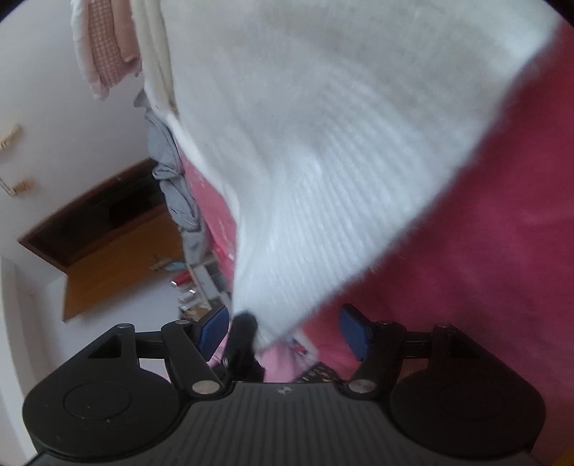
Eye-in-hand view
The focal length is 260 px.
Question: Which lies at the greater depth: the point at x=221, y=123 or the point at x=114, y=202?
Answer: The point at x=114, y=202 is more distant.

Question: Say whether the point at x=100, y=185 sits closer to the lens than the point at x=99, y=327 does. Answer yes or no.
Answer: yes

Question: From the camera's viewpoint, is the point at x=210, y=157 closer in than the point at x=332, y=120? Answer yes or no.
Answer: no

Question: Roughly how far is the point at x=332, y=120 from the point at x=210, y=157 in the actual scene? Use m.
Answer: That's roughly 0.21 meters.

Question: How far from the camera would you say the point at x=107, y=279 is? Use m.
Answer: 1.99 meters, roughly.

